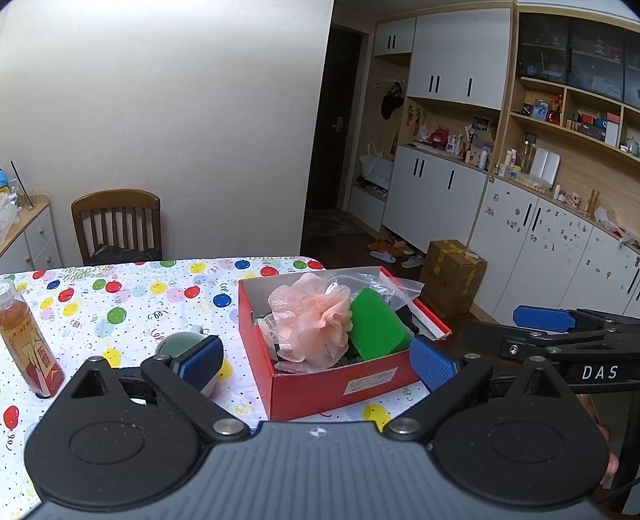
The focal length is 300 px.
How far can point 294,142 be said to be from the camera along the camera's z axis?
1.329 metres

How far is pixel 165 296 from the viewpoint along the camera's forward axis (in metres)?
0.562

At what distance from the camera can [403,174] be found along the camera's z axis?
8.075ft

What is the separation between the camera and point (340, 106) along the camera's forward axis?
284.7cm

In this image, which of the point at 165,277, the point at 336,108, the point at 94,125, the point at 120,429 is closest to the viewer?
the point at 120,429

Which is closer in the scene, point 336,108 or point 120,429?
point 120,429

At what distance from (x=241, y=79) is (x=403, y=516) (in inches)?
54.29

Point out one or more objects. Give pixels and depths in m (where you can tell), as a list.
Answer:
- clear plastic bag (384, 282)
- pink mesh bath pouf (310, 316)
- pale green mug (180, 344)
- red cardboard box (332, 386): 0.354 m
- wooden chair (118, 226): 1.130 m
- green sponge (376, 326): 0.392 m

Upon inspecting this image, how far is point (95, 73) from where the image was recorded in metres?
0.768

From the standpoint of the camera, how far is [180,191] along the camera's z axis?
121.0 centimetres

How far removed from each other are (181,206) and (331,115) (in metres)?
2.218

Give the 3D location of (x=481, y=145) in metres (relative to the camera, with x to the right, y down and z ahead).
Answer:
(1.296, -0.947, 1.959)

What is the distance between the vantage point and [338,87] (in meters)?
2.726

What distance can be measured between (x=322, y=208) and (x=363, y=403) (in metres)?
3.063

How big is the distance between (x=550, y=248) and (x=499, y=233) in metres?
0.389

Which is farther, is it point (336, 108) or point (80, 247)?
point (336, 108)

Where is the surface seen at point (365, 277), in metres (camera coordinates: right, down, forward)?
(0.087, 0.019, 0.532)

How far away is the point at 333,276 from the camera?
0.542 m
